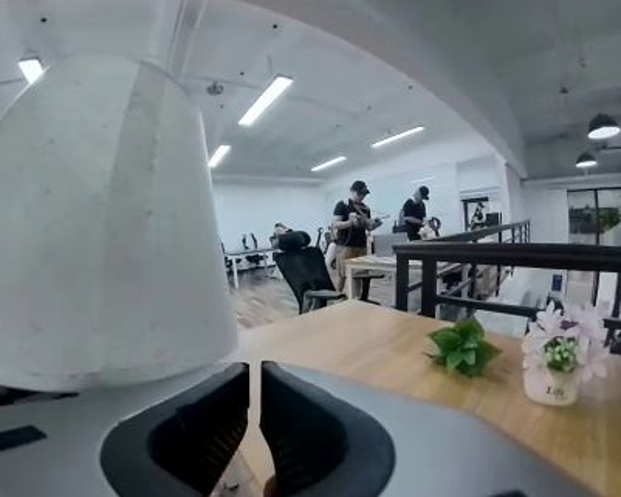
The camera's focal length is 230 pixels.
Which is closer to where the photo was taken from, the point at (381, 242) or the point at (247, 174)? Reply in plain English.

That would be the point at (381, 242).

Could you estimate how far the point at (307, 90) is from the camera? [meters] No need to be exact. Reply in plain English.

Roughly 3.9 metres from the viewpoint.

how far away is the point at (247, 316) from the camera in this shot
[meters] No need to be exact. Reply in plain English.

Close to 3.1 metres.

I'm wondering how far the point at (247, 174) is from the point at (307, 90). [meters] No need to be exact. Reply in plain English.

Just about 2.7 metres.

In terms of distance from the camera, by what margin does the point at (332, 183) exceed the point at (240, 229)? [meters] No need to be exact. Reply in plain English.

The point at (332, 183) sits 1.1 metres further back.

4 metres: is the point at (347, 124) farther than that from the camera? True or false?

True.

